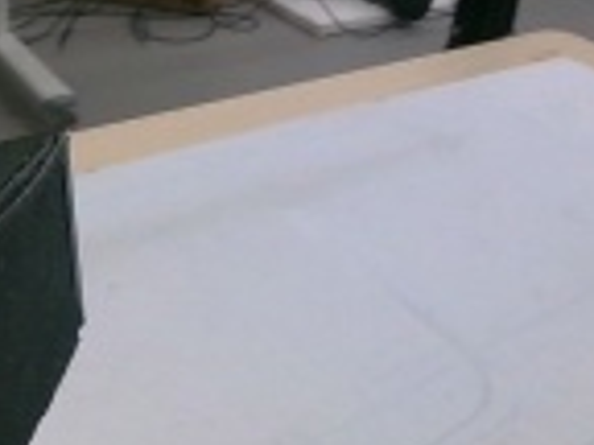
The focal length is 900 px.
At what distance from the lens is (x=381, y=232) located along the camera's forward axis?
0.445 m

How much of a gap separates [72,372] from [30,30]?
6.604 ft

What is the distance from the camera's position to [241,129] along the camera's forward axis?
540 millimetres

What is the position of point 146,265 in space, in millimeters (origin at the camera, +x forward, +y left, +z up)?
(404, 66, -19)

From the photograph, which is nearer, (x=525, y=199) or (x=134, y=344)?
(x=134, y=344)

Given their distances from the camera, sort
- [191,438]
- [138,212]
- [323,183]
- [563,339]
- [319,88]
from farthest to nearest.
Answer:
[319,88]
[323,183]
[138,212]
[563,339]
[191,438]

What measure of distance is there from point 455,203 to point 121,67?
1.728m

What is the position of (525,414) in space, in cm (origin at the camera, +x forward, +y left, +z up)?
(34.9, -8.8, -7.3)

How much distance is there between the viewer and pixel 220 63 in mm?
2172

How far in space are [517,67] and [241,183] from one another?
287 mm

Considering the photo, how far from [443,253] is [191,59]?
181.3cm

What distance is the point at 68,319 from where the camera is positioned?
96 millimetres

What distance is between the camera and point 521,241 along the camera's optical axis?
45.2 centimetres

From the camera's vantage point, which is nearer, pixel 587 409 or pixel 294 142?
pixel 587 409

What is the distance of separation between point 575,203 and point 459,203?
0.223 ft

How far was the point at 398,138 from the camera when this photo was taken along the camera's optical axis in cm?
53.3

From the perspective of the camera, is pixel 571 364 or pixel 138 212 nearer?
pixel 571 364

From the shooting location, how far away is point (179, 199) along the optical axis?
17.78 inches

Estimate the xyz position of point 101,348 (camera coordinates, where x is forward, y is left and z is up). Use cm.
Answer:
(35.6, 7.6, -4.8)

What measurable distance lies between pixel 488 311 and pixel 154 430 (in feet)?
0.522

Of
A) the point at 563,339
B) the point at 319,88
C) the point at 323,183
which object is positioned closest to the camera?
the point at 563,339

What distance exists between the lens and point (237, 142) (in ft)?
1.663

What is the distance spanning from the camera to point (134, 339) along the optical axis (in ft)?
1.188
